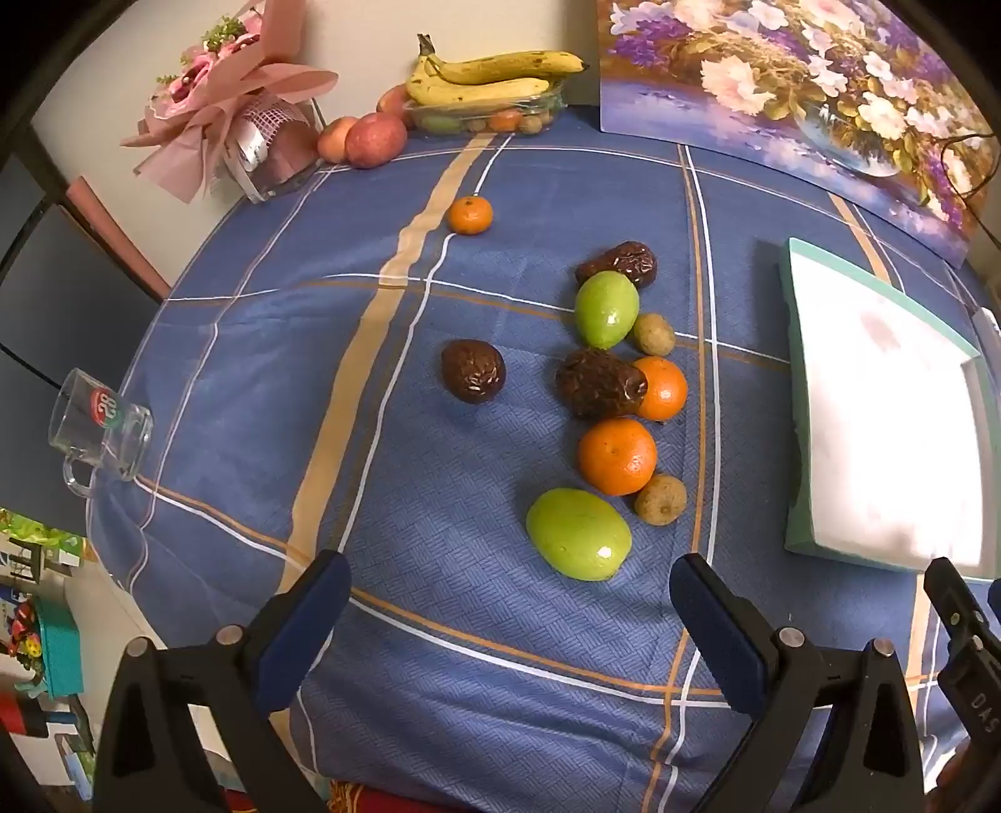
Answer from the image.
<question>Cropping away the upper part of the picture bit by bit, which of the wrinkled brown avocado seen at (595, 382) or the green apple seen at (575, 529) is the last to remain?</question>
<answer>the green apple</answer>
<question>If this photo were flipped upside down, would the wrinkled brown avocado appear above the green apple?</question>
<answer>no</answer>
